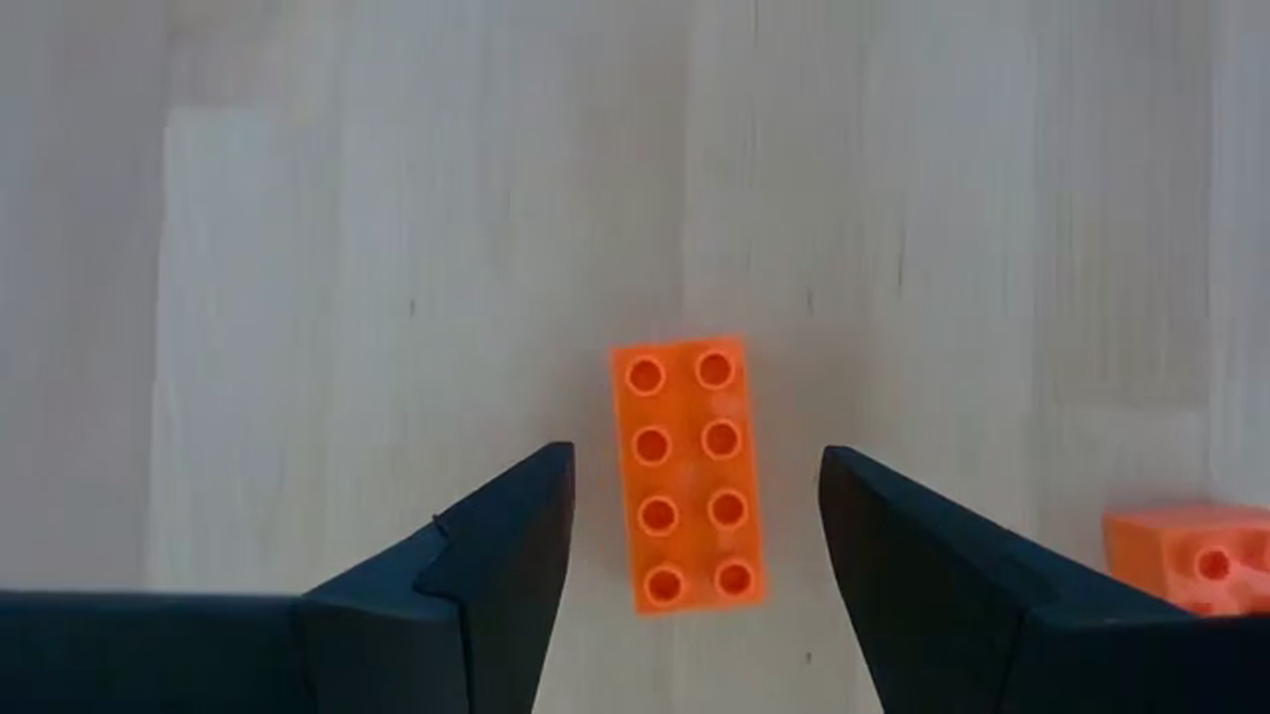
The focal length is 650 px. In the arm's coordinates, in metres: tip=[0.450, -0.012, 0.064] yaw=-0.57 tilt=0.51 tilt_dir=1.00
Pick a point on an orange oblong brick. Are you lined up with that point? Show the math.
Orange oblong brick: pixel (689, 471)
Going straight down, the gripper lands at: (684, 473)
Offset right in the picture ≈ 0.001 m
Offset up in the picture ≈ 0.001 m
Picture right, in the arm's axes = (cos(yaw), sin(yaw)) = (cos(-0.57), sin(-0.57)) = (0.842, -0.540)
Picture up, in the arm's axes = (-sin(yaw), cos(yaw)) = (0.540, 0.842)
Move = offset right × picture right + offset up × picture up = 0.001 × (0.842, -0.540) + 0.001 × (0.540, 0.842) = (0.001, 0.000) m
Goal = tip + move = (0.450, -0.012) + (0.001, 0.000) = (0.451, -0.012) m
Length of the move = √(0.001² + 0.000²) = 0.001 m
Lined up (within 0.02 m)? 0.001 < 0.02, so yes
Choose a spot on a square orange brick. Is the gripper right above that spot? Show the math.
Square orange brick: pixel (1195, 556)
Going straight down, the gripper lands at: (684, 473)
Offset right in the picture ≈ 0.121 m
Offset up in the picture ≈ -0.020 m
Picture right, in the arm's axes = (cos(yaw), sin(yaw)) = (cos(-0.57), sin(-0.57)) = (0.842, -0.540)
Picture up, in the arm's axes = (-sin(yaw), cos(yaw)) = (0.540, 0.842)
Move = offset right × picture right + offset up × picture up = 0.121 × (0.842, -0.540) + (-0.020) × (0.540, 0.842) = (0.091, -0.082) m
Goal = tip + move = (0.450, -0.012) + (0.091, -0.082) = (0.541, -0.094) m
Length of the move = √(0.091² + (-0.082)²) = 0.122 m
Lined up (within 0.02 m)? 0.122 ≥ 0.02, so no
